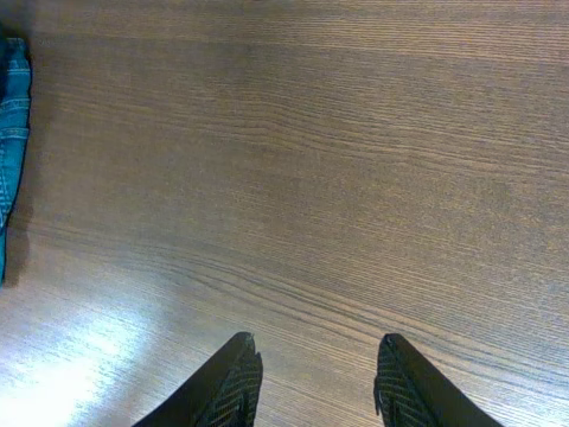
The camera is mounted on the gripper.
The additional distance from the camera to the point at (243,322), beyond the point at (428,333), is 3 in.
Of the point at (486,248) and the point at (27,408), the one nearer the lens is the point at (486,248).
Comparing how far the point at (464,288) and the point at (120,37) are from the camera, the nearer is the point at (464,288).
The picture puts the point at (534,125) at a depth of 12 in.
